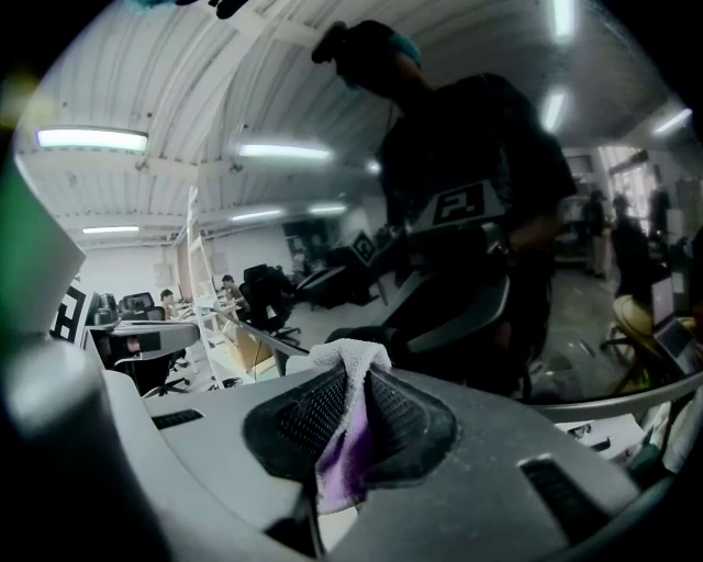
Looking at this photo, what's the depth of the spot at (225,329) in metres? 0.785
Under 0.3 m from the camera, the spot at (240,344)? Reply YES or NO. NO
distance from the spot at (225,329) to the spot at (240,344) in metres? 0.117
